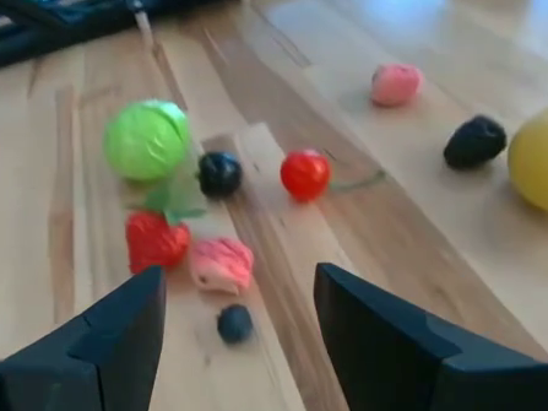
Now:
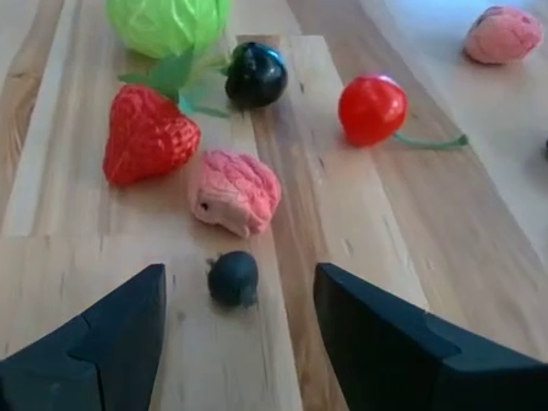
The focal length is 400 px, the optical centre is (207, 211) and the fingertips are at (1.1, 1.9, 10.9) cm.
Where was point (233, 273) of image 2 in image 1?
[233, 320]
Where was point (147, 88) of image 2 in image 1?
[144, 213]
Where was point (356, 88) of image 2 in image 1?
[289, 165]
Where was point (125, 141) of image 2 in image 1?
[140, 252]
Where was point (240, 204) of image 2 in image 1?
[224, 273]
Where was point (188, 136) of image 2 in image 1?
[180, 237]
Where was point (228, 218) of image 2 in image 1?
[221, 284]
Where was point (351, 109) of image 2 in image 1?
[290, 180]
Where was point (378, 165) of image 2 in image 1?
[322, 210]
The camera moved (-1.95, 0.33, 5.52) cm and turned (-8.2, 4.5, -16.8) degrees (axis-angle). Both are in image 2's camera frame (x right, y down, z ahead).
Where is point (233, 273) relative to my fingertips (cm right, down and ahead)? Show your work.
Same point in image 1: (233, 320)
Lens distortion: small
With the camera's turn undone = (233, 320) rotated by (8.2, -4.5, 16.8) degrees = (178, 259)
Shift in x = 178 - 233 = -55 px
Pixels from centre = 178 - 207 = -29 px
Depth = (focal length * move right - pixels from centre * move ahead) / shift = (400 * (-1.95) - (-29) * 5.52) / (-55) = (-780 - (-160.08)) / (-55) = -619.92 / (-55) = 11.3 cm
Right of the camera = (x - centre x) * depth / focal length = (233 - 207) * 11.3 / 400 = 0.7 cm
Down from the camera = (y - centre y) * depth / focal length = (273 - 211) * 11.3 / 400 = 1.8 cm
Offset = (right, down, depth) - fingertips = (0.7, 1.8, 11.3) - (1.1, 1.9, 10.9) = (-0.4, -0.1, 0.4) cm
If I closed now, would that point be between the fingertips? yes
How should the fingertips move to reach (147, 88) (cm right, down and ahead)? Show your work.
Same point in image 1: (144, 213)
Lens distortion: small
With the camera's turn undone = (144, 213) rotated by (8.2, -4.5, 16.8) degrees = (121, 132)
Shift in y = 132 - 88 = 44 px
Pixels from centre = 132 - 211 = -79 px
Depth = (focal length * move down - pixels from centre * move ahead) / shift = (400 * 0.33 - (-79) * 5.52) / 44 = (132 - (-436.08)) / 44 = 568.08 / 44 = 12.9 cm
Right of the camera = (x - centre x) * depth / focal length = (147 - 207) * 12.9 / 400 = -1.9 cm
Down from the camera = (y - centre y) * depth / focal length = (88 - 211) * 12.9 / 400 = -4.0 cm
Offset = (right, down, depth) - fingertips = (-1.9, -4.0, 12.9) - (1.1, 1.9, 10.9) = (-3.0, -5.9, 2.0) cm
If I closed now, would that point be between the fingertips? no
